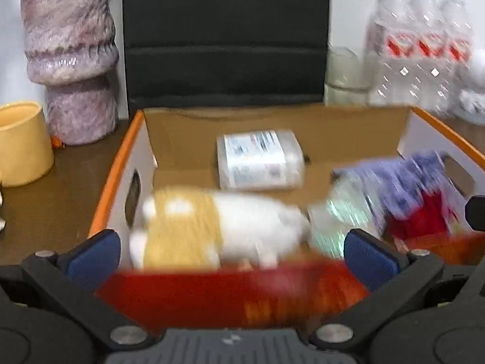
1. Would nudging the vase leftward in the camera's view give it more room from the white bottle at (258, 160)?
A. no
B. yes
B
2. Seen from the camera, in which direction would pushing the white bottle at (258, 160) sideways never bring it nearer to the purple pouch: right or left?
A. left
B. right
A
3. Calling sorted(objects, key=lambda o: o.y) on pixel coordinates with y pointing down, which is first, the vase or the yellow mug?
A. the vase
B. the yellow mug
A
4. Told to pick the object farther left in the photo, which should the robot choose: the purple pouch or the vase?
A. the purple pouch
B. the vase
B
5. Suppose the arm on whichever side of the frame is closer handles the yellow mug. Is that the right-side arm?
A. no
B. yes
A
